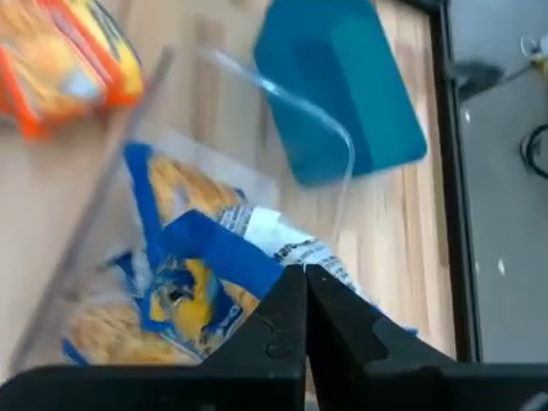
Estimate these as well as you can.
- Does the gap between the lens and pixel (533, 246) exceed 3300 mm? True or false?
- False.
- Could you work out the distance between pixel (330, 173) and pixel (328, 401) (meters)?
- Roughly 0.297 m.
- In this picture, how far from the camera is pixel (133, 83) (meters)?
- Roughly 0.317 m.
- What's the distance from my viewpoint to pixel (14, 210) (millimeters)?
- Roughly 293 mm.
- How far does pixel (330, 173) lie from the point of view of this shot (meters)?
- Roughly 0.366 m.
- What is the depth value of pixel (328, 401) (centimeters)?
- Roughly 8.0 cm.
